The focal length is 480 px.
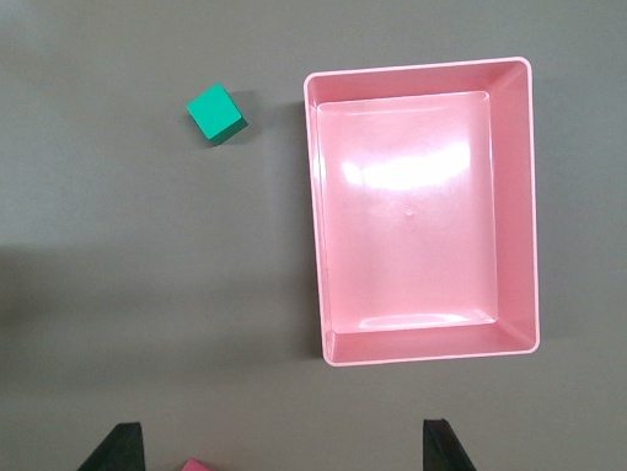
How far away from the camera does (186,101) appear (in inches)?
24.23

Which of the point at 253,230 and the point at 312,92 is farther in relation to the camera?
the point at 253,230

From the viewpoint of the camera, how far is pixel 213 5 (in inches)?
23.89

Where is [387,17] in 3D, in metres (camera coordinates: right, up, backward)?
(0.093, 0.271, -0.601)

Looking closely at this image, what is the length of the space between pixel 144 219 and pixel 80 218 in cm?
8.6

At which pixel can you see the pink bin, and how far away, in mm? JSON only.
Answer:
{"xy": [515, 204], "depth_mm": 553}

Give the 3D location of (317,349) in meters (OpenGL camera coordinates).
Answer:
(0.006, -0.153, -0.630)

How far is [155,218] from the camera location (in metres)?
0.63

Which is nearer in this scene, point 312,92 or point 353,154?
point 312,92

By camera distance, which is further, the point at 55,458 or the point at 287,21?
the point at 55,458

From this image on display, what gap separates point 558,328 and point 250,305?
408 mm

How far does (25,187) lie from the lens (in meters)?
0.63

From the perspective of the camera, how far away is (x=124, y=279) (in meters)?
0.63

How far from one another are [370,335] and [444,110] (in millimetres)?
302

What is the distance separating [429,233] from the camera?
615 millimetres

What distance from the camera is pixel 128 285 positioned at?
0.63 m

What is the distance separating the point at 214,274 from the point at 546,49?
508 millimetres

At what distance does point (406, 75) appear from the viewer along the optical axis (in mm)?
532
